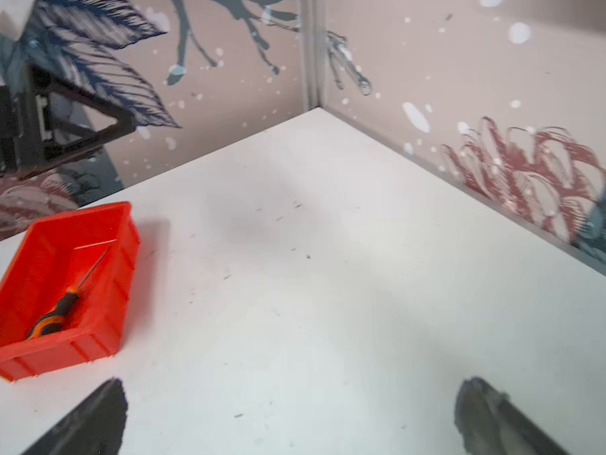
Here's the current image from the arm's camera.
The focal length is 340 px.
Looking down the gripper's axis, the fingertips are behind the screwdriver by 26.1 centimetres.
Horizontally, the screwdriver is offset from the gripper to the left.
